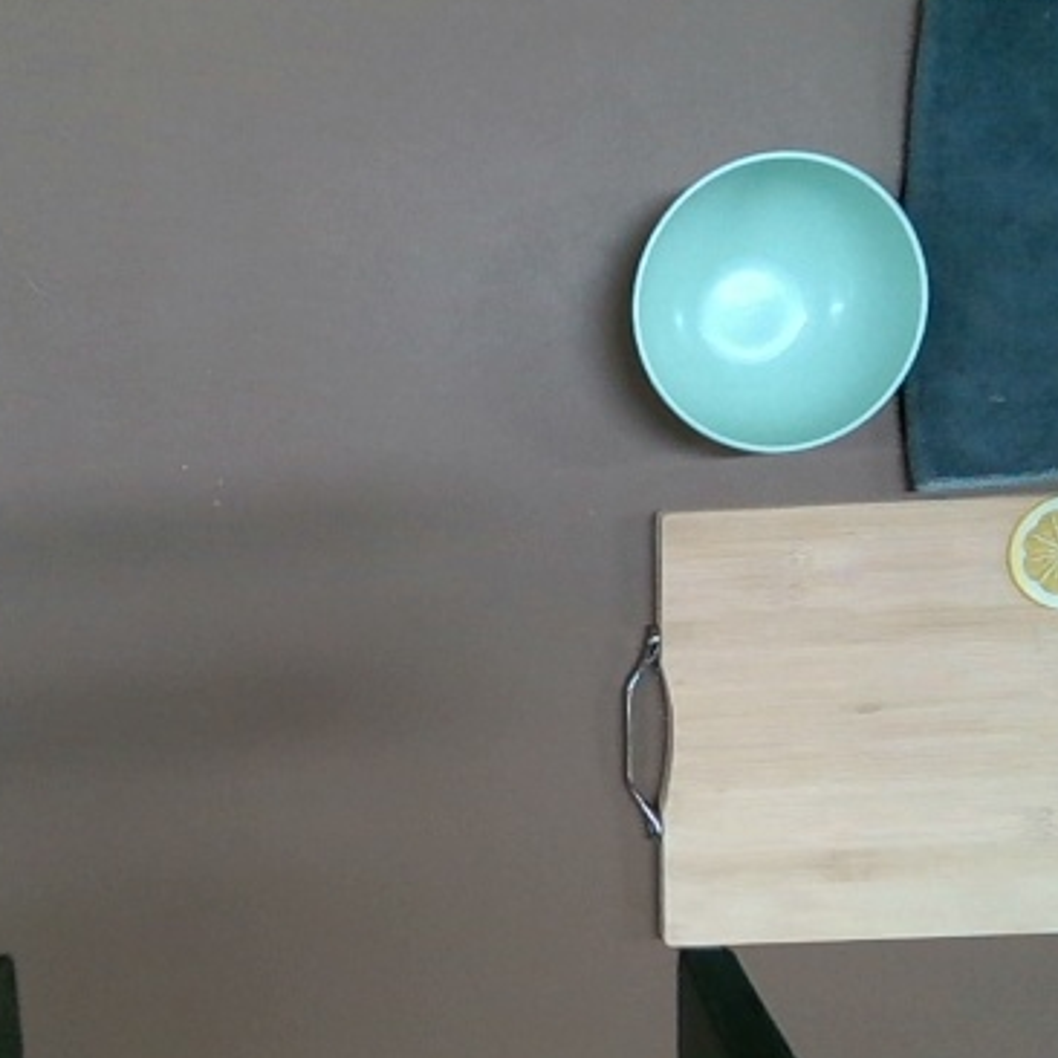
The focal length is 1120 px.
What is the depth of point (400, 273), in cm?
55.5
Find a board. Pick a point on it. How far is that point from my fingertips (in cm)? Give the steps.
Where the fingertips would meet: at (352, 969), depth ≈ 16.4 cm
Board: at (975, 721), depth ≈ 57.8 cm
Ahead = object depth - fingertip depth = 57.8 - 16.4 = 41.4 cm
Right of the fingertips ≈ 29.6 cm
Down from the fingertips ≈ 2.3 cm
Total distance = √(ahead² + right² + down²) = √(41.4² + 29.6² + 2.3²) = 50.9 cm
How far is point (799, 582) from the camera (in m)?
0.567
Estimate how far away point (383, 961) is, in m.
0.618
